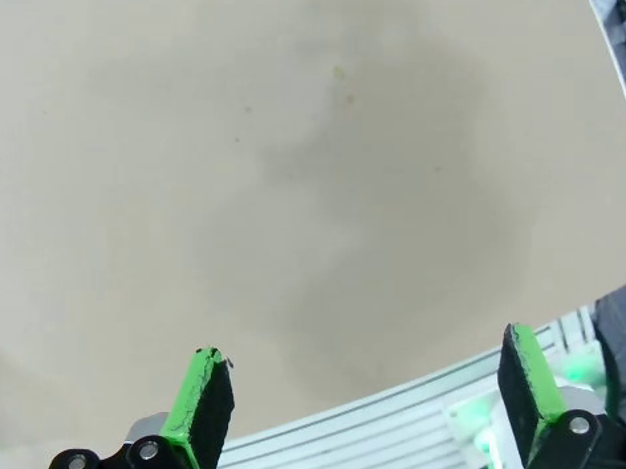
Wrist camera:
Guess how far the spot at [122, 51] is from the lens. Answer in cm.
Approximately 37.0 cm
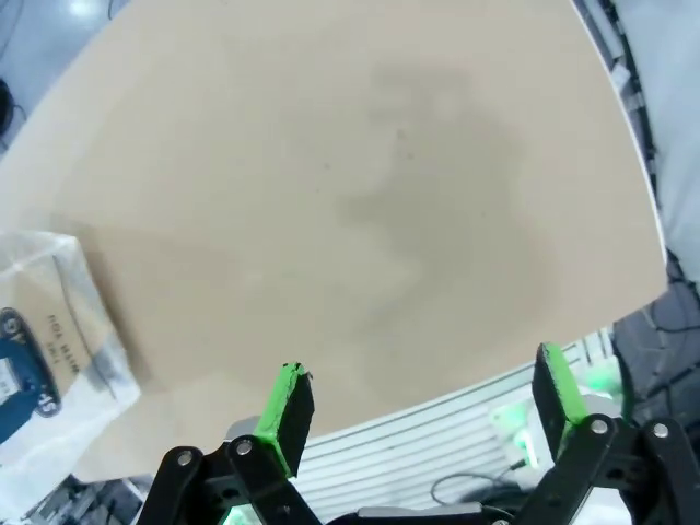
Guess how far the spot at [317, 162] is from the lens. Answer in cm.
Approximately 37.9 cm
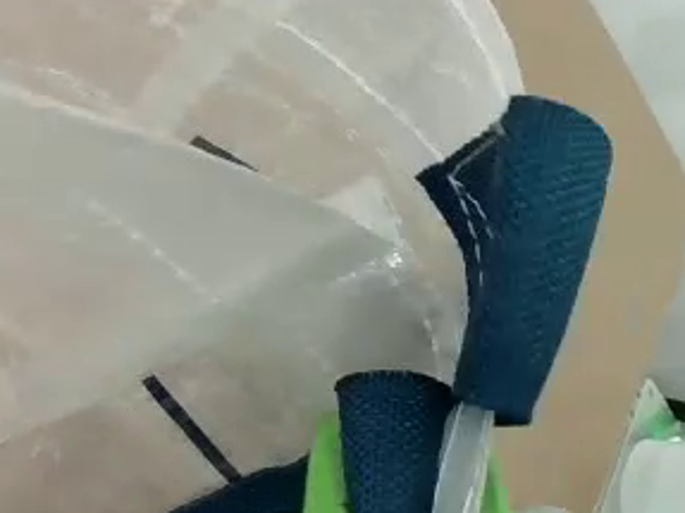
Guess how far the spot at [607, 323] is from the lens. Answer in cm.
Approximately 60.3 cm
